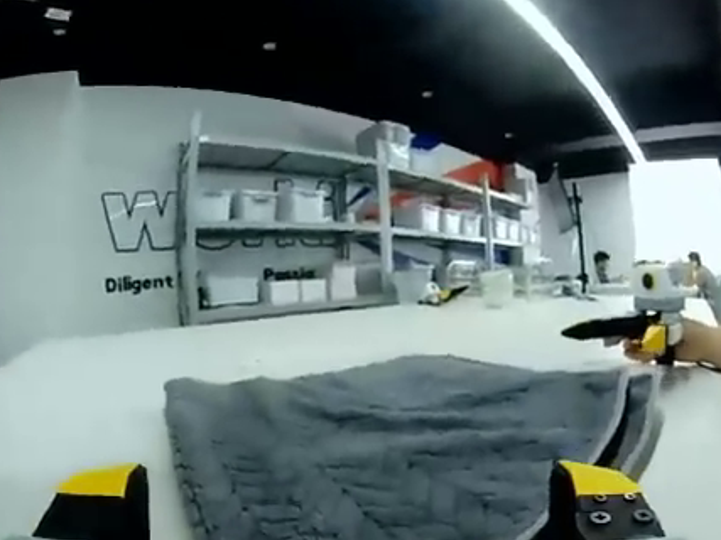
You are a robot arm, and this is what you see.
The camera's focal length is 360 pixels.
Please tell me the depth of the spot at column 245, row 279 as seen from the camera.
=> 243.3 centimetres.
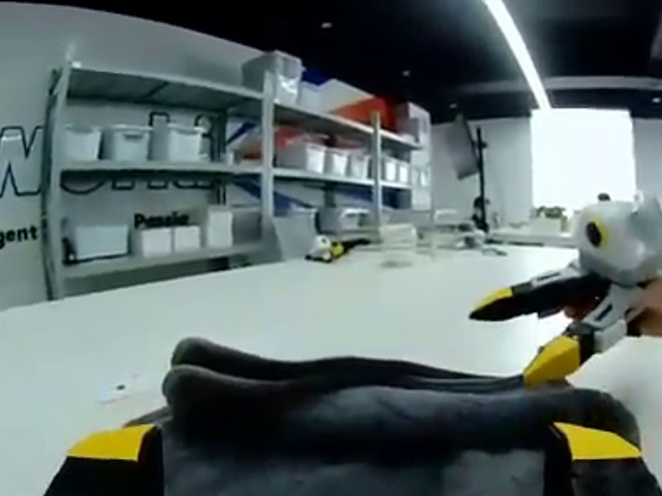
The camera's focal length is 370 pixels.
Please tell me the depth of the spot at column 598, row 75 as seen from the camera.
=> 369.2 centimetres.
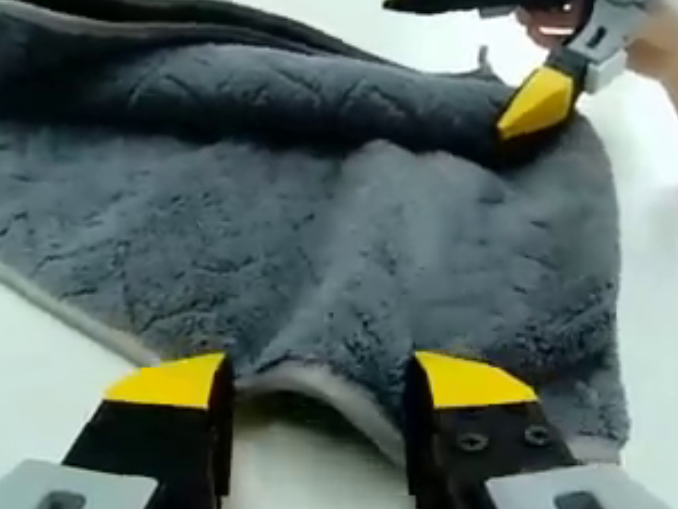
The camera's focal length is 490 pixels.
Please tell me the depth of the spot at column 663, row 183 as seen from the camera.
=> 29.7 centimetres.
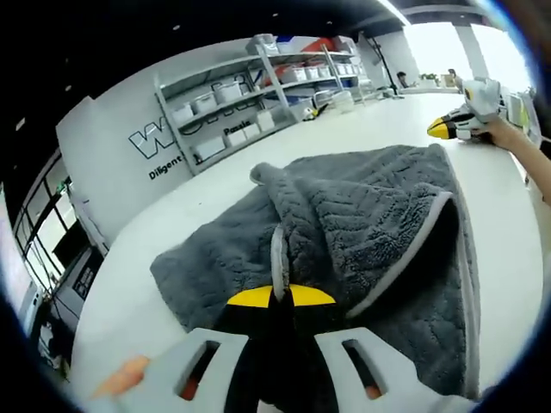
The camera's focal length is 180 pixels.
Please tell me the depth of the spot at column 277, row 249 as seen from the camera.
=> 11.4 centimetres.
